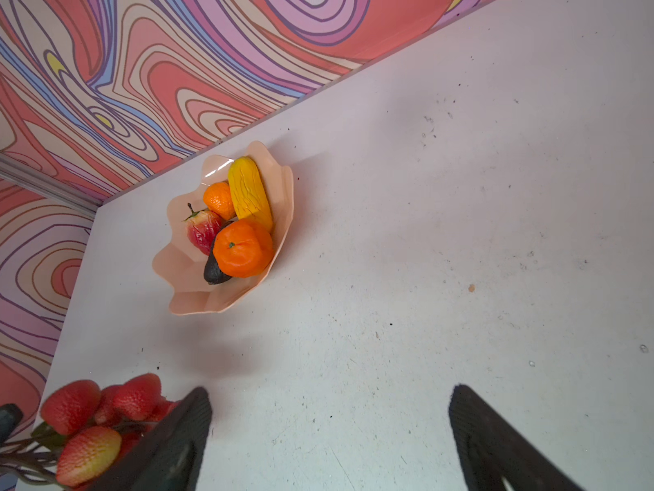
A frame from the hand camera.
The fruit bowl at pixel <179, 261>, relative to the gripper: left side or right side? Left.
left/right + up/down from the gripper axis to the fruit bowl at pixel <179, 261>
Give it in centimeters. It's 23.4 cm to the left and 13.5 cm down.
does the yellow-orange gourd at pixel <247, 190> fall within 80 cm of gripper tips Yes.
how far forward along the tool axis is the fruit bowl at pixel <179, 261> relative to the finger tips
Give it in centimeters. Roughly 32.5 cm ahead of the tips.
